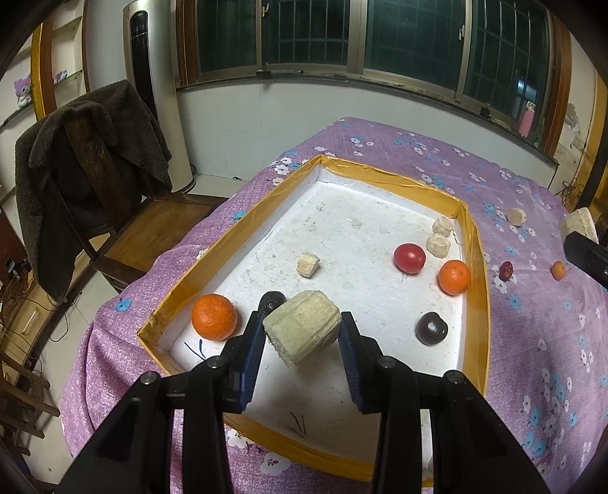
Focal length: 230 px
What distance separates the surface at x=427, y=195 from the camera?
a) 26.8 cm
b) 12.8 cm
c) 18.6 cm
a
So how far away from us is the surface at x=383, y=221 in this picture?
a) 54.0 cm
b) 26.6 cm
b
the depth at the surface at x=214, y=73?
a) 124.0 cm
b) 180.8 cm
a
